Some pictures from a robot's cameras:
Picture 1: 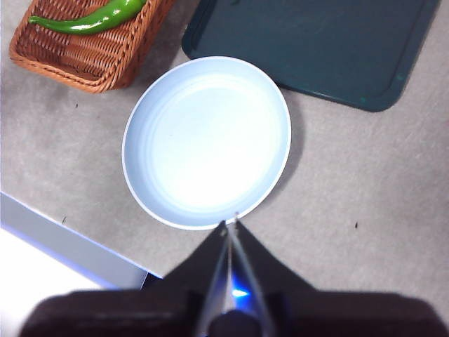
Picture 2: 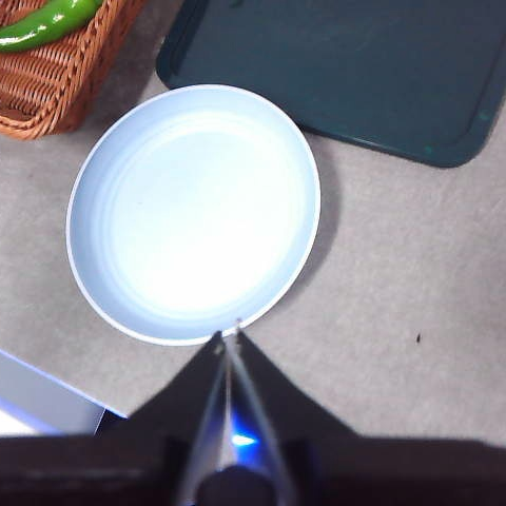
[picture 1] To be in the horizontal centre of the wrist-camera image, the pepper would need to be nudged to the right.
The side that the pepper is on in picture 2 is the left.
